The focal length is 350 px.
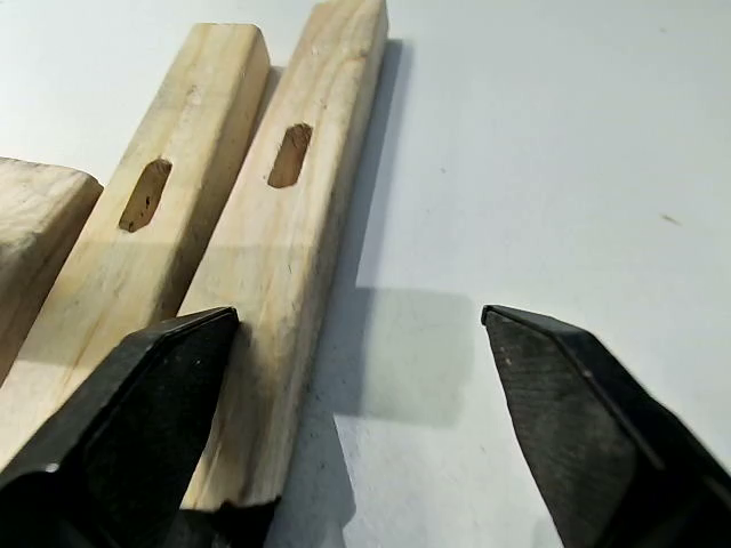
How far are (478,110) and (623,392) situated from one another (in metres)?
0.142

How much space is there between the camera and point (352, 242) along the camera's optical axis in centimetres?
13.2

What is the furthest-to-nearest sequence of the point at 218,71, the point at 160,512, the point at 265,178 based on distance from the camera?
the point at 218,71, the point at 265,178, the point at 160,512

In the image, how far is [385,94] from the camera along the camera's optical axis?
166mm

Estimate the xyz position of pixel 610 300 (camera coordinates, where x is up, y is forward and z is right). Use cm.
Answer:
(-0.2, 11.5, 8.2)

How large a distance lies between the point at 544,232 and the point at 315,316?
3.51 inches

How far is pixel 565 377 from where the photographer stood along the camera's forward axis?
0.207ft

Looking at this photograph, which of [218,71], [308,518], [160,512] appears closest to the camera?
[160,512]

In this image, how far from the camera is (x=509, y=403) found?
84mm

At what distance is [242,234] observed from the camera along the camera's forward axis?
10.9 centimetres

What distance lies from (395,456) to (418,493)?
1.1 centimetres

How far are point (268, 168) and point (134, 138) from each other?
2.25 inches

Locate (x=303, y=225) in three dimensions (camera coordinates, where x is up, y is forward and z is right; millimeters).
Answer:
(22, 108, -19)

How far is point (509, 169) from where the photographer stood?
142 millimetres

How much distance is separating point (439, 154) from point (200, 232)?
0.327 ft

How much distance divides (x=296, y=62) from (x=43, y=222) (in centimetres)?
11.0

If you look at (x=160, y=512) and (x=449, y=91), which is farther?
(x=449, y=91)

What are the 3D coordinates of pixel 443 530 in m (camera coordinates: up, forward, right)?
(-0.060, 0.090, 0.021)

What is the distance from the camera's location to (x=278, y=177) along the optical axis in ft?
0.398

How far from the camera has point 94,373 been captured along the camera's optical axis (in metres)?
0.060

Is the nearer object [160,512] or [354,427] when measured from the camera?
[160,512]

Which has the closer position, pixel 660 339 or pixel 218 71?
pixel 660 339

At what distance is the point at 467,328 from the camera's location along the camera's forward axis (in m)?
0.115
